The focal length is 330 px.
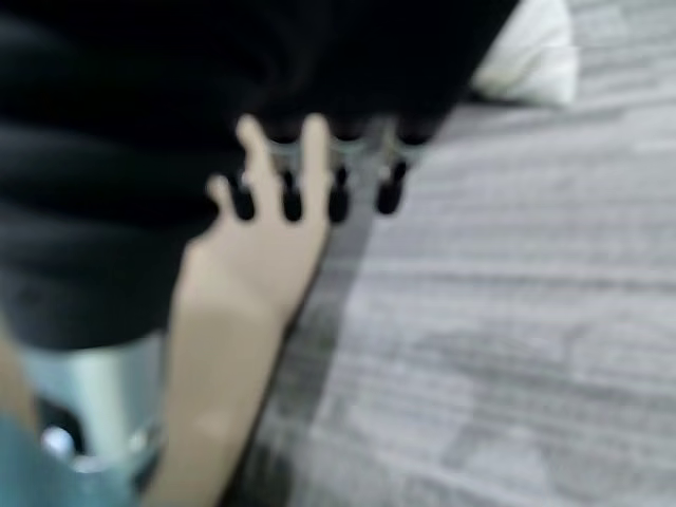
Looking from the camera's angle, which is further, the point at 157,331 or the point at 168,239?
the point at 157,331

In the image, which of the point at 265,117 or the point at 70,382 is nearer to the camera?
the point at 265,117

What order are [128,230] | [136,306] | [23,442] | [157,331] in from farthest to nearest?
[23,442] > [157,331] > [136,306] > [128,230]

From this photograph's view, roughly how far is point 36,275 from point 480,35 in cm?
12.4

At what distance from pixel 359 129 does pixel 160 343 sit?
0.402 feet

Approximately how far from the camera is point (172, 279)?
11.5cm

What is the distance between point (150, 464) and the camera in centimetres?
19.1

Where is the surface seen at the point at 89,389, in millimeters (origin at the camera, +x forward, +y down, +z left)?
(140, 50, 98)

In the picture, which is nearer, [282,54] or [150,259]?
[282,54]

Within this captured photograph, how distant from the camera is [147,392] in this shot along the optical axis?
0.520 feet

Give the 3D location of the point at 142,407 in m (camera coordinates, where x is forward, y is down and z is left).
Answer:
(0.161, 0.066, 0.087)

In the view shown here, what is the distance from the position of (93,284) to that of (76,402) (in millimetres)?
81

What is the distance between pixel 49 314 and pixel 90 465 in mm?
110

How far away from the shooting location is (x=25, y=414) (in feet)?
0.717

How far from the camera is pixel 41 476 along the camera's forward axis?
0.562 ft

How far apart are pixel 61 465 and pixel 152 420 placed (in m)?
0.059

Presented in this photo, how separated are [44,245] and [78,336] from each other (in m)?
0.042

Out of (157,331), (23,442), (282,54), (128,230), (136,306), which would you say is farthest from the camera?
(23,442)

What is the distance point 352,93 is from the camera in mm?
79

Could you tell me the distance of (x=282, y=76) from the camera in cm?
6.6

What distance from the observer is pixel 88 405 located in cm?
14.5

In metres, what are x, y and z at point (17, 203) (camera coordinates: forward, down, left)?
(0.076, -0.015, 0.070)

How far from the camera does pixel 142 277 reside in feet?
0.336
